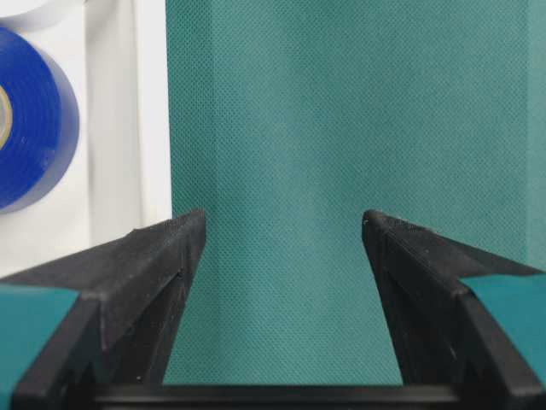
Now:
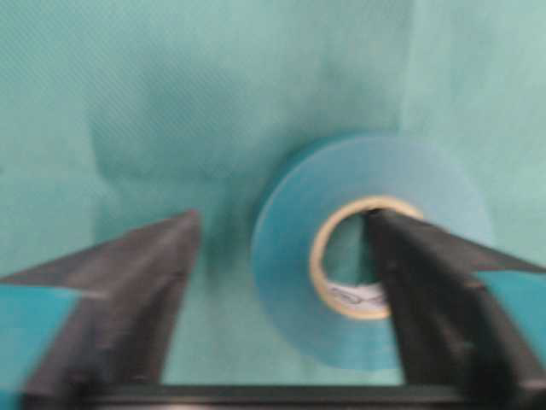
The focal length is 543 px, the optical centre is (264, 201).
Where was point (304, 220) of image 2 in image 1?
out of view
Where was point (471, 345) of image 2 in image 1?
on the gripper
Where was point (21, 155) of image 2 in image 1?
out of view
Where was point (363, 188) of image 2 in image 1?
out of view
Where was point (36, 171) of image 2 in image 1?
out of view
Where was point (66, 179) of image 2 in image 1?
out of view
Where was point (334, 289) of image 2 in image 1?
out of view
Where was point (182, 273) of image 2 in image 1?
on the gripper
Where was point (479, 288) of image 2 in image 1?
on the gripper
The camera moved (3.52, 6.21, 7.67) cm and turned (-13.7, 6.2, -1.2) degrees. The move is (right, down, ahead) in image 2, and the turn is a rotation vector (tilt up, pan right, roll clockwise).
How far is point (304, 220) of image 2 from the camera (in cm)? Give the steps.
Same point in image 1: out of view, so can't triangulate
Estimated depth ≈ 15.3 cm
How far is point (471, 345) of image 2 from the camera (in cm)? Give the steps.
Same point in image 1: it moves with the camera, so can't triangulate
Estimated depth ≈ 9.4 cm
